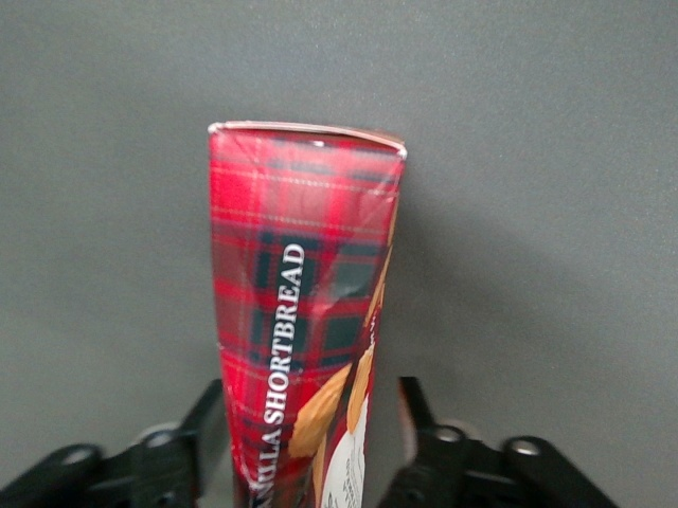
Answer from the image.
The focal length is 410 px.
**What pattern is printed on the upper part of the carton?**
Tartan

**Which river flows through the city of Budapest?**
The Danube flows through Budapest.

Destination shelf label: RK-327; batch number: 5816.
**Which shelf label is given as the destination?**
The destination shelf label is RK-327.

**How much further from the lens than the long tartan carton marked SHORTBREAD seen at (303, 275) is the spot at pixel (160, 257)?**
10.3 centimetres

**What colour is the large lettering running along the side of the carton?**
The large lettering is white.

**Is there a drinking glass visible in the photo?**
No, there is not.

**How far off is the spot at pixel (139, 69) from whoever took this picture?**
16.8 centimetres

